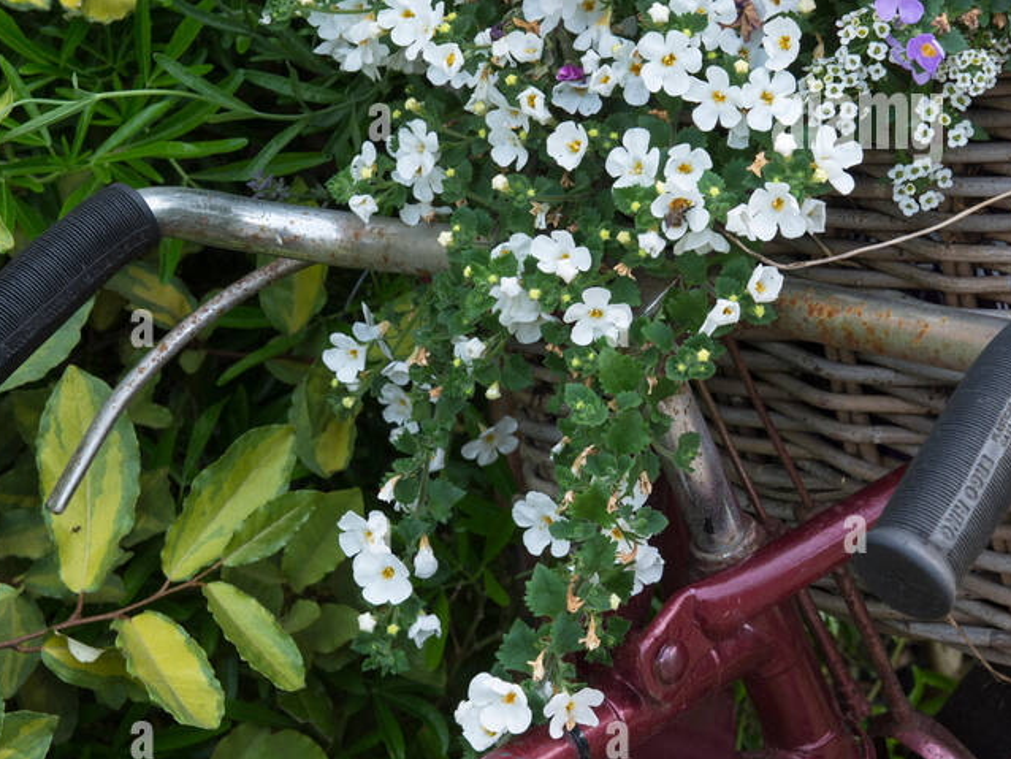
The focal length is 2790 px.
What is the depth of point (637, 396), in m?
0.999
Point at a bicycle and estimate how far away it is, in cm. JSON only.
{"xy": [834, 544], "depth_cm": 105.5}
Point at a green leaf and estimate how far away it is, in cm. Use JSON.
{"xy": [97, 488], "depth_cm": 116.4}
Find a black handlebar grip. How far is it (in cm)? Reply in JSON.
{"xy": [973, 466], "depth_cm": 90.9}
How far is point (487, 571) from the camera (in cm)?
134.8
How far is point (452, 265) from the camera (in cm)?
102.8
